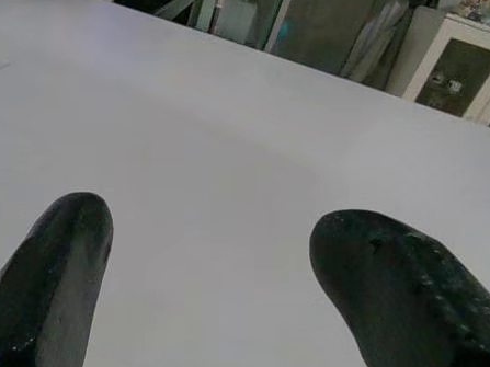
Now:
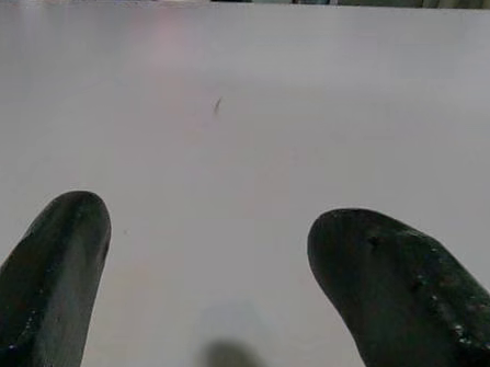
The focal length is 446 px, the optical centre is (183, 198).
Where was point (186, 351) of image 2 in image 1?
out of view
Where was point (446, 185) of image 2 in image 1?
[98, 148]
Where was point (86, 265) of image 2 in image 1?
on the gripper
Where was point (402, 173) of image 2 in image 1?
[78, 135]
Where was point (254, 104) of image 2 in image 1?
[31, 73]
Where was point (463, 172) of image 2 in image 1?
[122, 145]
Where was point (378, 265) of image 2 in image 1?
on the gripper
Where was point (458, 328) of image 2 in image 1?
on the gripper
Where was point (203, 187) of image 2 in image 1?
out of view
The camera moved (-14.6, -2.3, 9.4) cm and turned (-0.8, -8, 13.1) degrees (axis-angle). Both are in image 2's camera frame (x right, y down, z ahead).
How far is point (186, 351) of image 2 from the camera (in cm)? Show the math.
Same point in image 1: out of view, so can't triangulate
Depth by eye ≈ 12.8 cm
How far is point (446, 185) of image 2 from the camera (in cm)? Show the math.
Same point in image 1: (98, 148)
Lens distortion: small
Corrected for the turn = (98, 148) rotated by (0.8, 8, -13.1) degrees = (151, 156)
Disparity in x = 151 - 446 = -295 px
Pixels from centre = 151 - 183 = -32 px
Depth = (focal length · move right - pixels from centre · move ahead) / disparity = (446 · (-14.6) - (-32) · 9.4) / (-295) = (-6511.6 - (-300.8)) / (-295) = -6210.8 / (-295) = 21.1 cm
